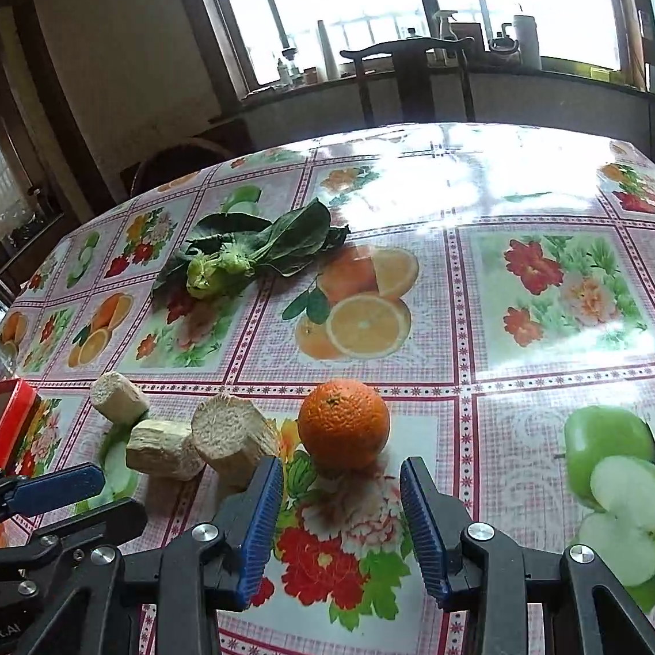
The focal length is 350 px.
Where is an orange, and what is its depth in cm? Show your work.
Pixel: (345, 426)
Opposite edges: (297, 427), (390, 429)
Size in pixels = sqrt((390 - 297)^2 + (429 - 427)^2) = 93 px
True size: about 3.5 cm
Distance from the camera = focal length * true size / size in pixels = 350 * 3.5 / 93 = 13.2 cm
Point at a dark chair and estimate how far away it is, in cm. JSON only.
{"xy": [410, 76], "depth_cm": 87.6}
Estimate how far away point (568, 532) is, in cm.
9.6
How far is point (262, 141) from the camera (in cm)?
125.6
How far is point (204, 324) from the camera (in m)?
0.230
